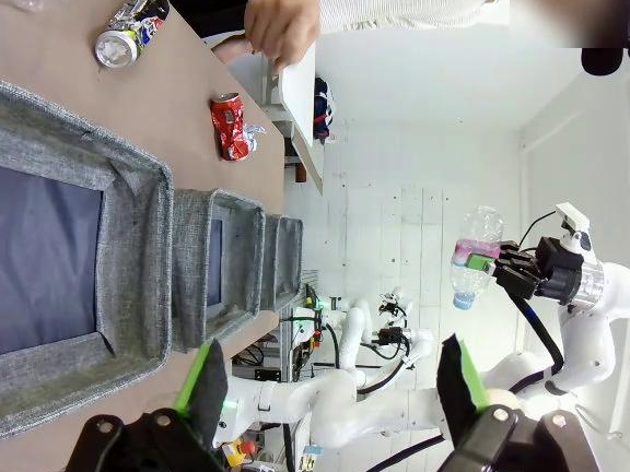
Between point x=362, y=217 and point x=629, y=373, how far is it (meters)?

2.47

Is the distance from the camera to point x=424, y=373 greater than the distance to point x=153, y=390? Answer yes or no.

yes

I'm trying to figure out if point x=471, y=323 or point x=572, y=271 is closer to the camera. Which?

point x=572, y=271

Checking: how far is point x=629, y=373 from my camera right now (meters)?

1.61

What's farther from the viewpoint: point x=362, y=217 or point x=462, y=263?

point x=362, y=217

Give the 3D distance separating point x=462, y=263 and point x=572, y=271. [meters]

0.17

